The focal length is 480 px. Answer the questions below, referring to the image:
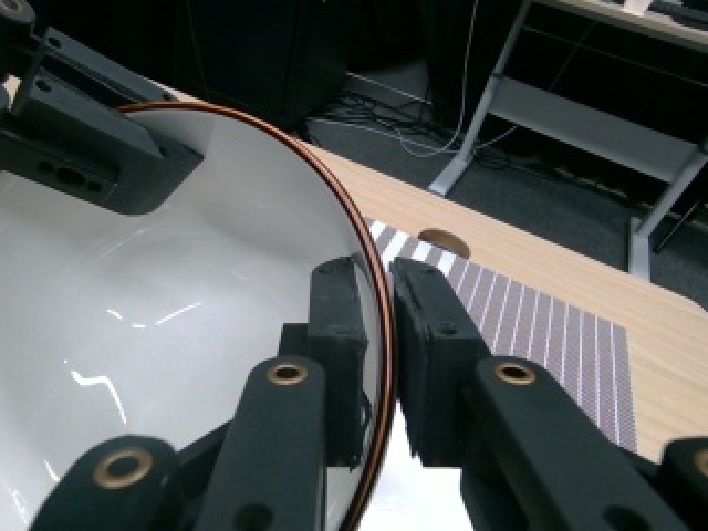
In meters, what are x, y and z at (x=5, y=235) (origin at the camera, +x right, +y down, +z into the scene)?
(-0.080, -0.007, 0.106)

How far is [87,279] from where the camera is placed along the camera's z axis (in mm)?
124

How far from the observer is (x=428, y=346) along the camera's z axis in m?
0.069

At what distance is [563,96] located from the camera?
187.2cm

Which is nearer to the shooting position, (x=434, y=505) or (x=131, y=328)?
(x=131, y=328)

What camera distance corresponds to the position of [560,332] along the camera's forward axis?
38.7 cm

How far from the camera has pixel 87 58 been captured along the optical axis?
0.110 metres

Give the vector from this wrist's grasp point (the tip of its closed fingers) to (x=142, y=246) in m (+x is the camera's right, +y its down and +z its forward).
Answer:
(-0.060, -0.011, 0.014)

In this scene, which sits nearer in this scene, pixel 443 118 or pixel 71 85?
pixel 71 85

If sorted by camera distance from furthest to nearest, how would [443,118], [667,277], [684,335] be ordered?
[443,118] → [667,277] → [684,335]

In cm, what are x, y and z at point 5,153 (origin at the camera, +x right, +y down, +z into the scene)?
(-7.0, -2.3, 9.3)

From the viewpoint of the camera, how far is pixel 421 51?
7.159 ft

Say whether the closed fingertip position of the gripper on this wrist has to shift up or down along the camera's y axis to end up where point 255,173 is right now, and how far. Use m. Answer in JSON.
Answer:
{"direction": "up", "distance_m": 0.026}

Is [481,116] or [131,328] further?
[481,116]

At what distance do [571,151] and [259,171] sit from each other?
92.88 inches

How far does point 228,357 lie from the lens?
130 mm

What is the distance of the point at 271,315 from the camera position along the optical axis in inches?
5.07

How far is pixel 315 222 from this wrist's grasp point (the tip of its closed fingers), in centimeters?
2.1

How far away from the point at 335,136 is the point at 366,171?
1590mm

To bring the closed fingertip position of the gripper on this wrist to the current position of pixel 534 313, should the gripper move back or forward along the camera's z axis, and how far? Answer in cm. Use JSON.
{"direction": "forward", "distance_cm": 28.5}

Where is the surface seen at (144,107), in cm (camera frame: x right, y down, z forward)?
(-5.1, -3.9, 11.4)

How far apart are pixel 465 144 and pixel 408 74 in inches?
20.13

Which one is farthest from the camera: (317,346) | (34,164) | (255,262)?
(255,262)

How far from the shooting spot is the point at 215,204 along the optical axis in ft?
0.396

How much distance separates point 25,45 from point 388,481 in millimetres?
241

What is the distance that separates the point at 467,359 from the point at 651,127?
6.907 feet

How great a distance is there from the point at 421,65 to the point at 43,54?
2317 millimetres
